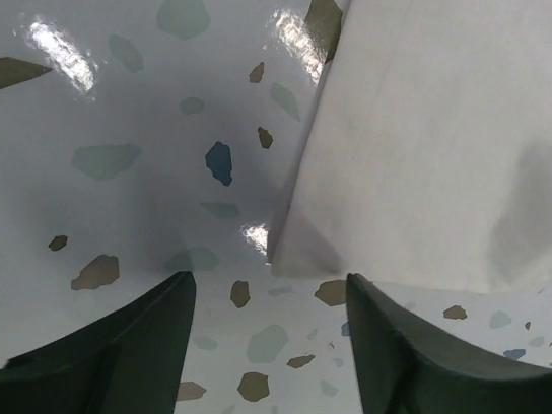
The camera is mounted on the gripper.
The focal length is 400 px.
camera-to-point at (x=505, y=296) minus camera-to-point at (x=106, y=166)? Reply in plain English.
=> From the viewpoint, the point at (x=505, y=296) is farther than the point at (x=106, y=166) by approximately 6.5cm.
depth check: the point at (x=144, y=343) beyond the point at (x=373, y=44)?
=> no
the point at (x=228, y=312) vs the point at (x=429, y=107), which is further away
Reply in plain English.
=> Comparing the point at (x=228, y=312) with the point at (x=429, y=107), the object at greater depth is the point at (x=228, y=312).
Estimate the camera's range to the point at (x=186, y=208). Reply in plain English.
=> Relative to the camera, the point at (x=186, y=208) sits at a depth of 14.4cm.
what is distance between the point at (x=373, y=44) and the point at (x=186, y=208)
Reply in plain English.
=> Straight-line distance, the point at (x=373, y=44) to the point at (x=186, y=208): 8.6cm.
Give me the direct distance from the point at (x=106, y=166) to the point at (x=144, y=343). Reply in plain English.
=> Measured in 3D, the distance from the point at (x=106, y=166) to the point at (x=144, y=343) is 6.5cm.
